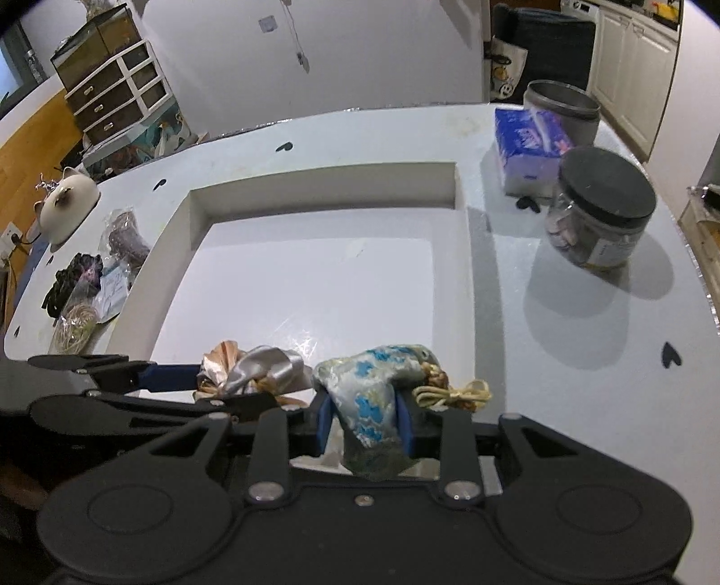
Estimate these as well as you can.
1. Give me the depth of the spot at (182, 128).
A) 26 inches B) 10 inches C) 42 inches D) 16 inches
C
2. Give me the depth of the spot at (350, 170).
A) 43 inches B) 23 inches C) 13 inches D) 79 inches
C
3. Give me the depth of the spot at (629, 413).
A) 8 inches B) 2 inches C) 4 inches D) 15 inches
A
